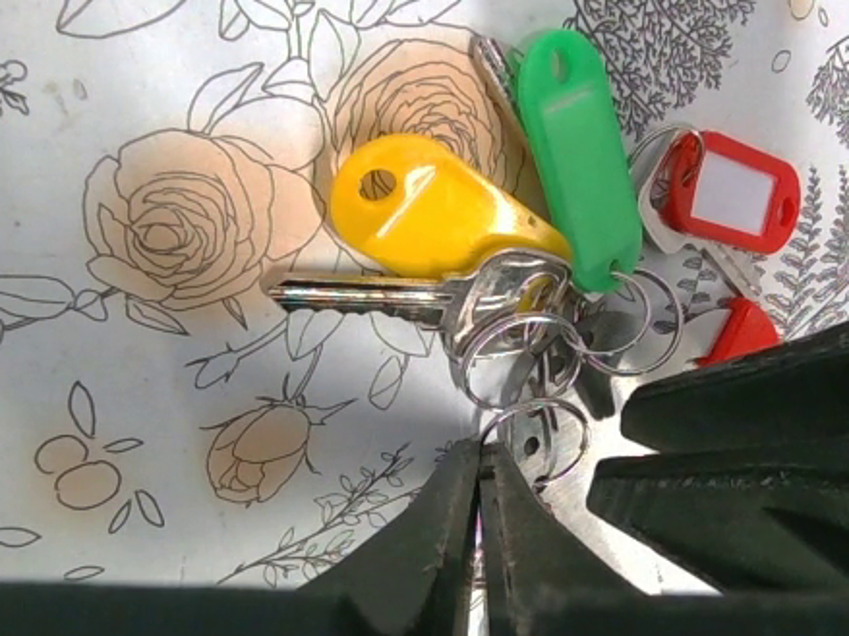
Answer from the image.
Suppose something hits the yellow teardrop plastic tag @ (x=424, y=213) on the side next to the green oblong plastic tag @ (x=569, y=153). Does the yellow teardrop plastic tag @ (x=424, y=213) move right or left in the image?
Options: left | right
left
Counting objects from the left edge of the photo, would the yellow teardrop plastic tag @ (x=424, y=213) be counted before the green oblong plastic tag @ (x=569, y=153)?
Options: yes | no
yes
